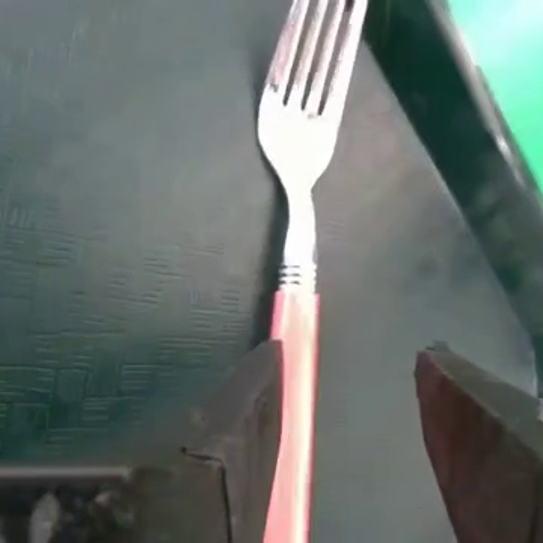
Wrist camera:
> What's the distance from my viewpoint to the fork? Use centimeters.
Approximately 15 centimeters.
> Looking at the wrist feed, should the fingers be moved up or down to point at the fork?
Up.
